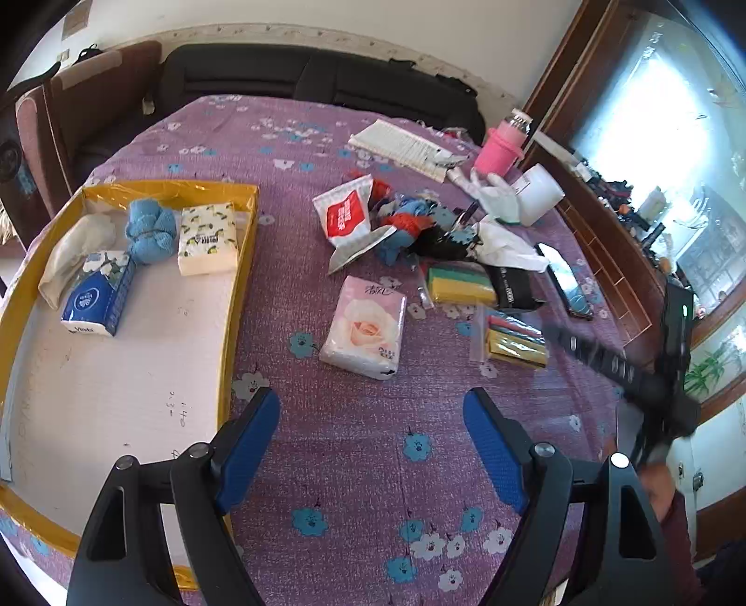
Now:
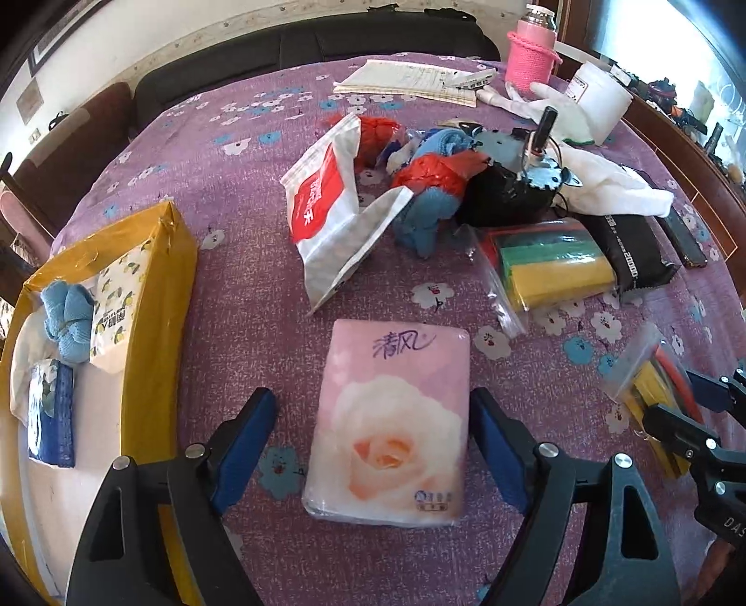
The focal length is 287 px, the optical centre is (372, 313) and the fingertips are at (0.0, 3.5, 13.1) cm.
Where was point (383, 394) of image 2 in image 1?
[368, 306]
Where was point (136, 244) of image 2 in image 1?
[220, 202]
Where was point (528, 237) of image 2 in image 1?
[447, 267]
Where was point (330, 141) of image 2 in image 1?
[354, 188]
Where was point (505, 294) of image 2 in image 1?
[427, 290]
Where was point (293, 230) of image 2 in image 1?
[327, 230]
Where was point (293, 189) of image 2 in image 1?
[322, 207]
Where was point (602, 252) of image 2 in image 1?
[491, 285]
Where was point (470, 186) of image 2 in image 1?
[421, 233]
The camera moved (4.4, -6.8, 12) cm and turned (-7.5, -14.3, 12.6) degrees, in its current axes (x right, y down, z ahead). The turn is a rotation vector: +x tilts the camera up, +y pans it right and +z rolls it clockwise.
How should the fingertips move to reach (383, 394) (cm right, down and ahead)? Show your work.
In image 1: (368, 306)
Lens distortion: small
Without the rotation = (368, 306) rotated by (7.5, 14.3, -12.6) degrees = (435, 260)
Parallax in y = 260 - 394 = -134 px
Pixels from centre = 260 - 313 = -53 px
Depth = (focal length * move down - pixels from centre * move ahead) / parallax = (287 * (-6.8) - (-53) * 12) / (-134) = (-1951.6 - (-636)) / (-134) = -1315.6 / (-134) = 9.8 cm
Right of the camera = (x - centre x) * depth / focal length = (383 - 372) * 9.8 / 287 = 0.4 cm
Down from the camera = (y - centre y) * depth / focal length = (394 - 313) * 9.8 / 287 = 2.8 cm
Offset = (right, down, depth) - fingertips = (0.4, 2.8, 9.8) - (0.0, 3.5, 13.1) = (0.4, -0.7, -3.3) cm
Between the fingers? maybe
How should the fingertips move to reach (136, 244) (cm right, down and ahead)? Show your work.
In image 1: (220, 202)
Lens distortion: too large to triangulate
Estimated depth: about 14.4 cm
Right of the camera: about -16.3 cm
Down from the camera: about -4.7 cm
Offset = (right, down, depth) - fingertips = (-16.3, -4.7, 14.4) - (0.0, 3.5, 13.1) = (-16.3, -8.2, 1.3) cm
Between the fingers? no
